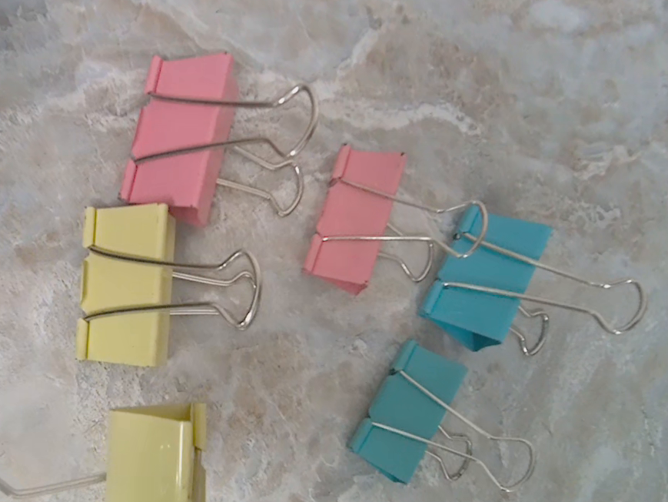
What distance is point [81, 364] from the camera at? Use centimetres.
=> 16.5 cm
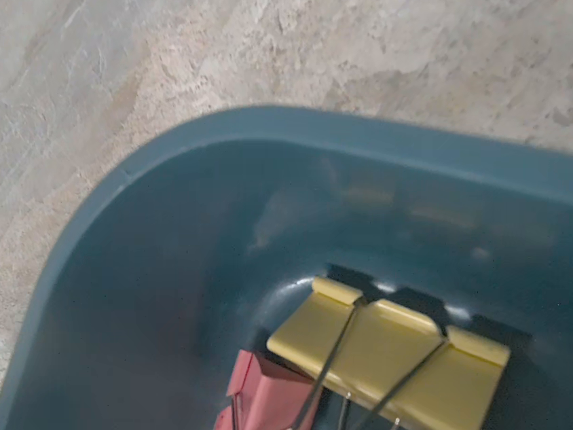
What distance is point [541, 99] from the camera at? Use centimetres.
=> 12.1 cm
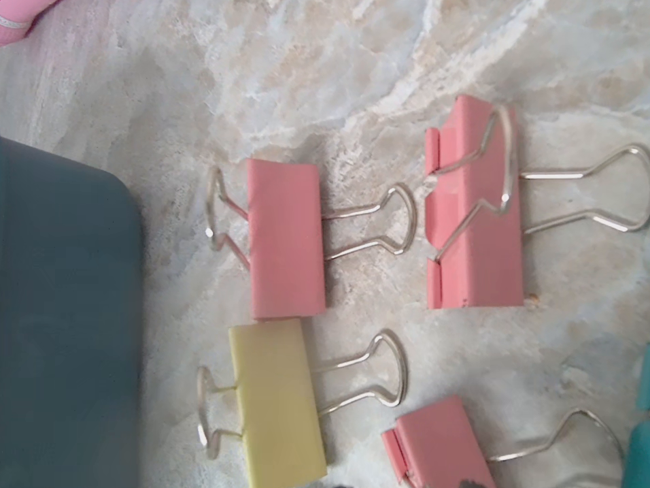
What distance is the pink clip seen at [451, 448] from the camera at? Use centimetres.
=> 11.3 cm
